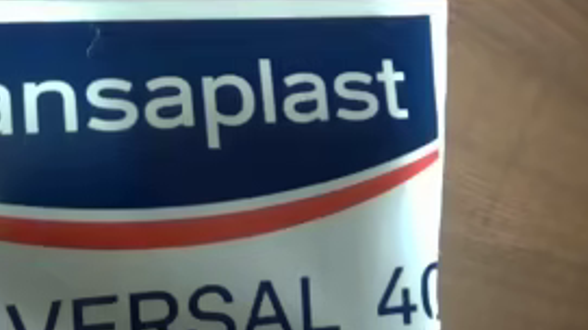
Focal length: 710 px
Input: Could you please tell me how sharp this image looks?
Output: The image is somewhat soft and low in resolution, though the large lettering is still readable.
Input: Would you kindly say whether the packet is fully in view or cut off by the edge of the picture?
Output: The packet is cut off by the edge of the picture, so only part of it is visible.
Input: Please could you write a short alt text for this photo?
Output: Close-up of part of a white packet with a dark blue brand panel and a red curved stripe, beside a brown wood-grain surface.
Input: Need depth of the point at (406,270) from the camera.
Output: ~0.083 m
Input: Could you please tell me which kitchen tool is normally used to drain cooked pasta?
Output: A colander
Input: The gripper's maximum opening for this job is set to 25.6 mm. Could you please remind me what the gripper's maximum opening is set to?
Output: 25.6 mm
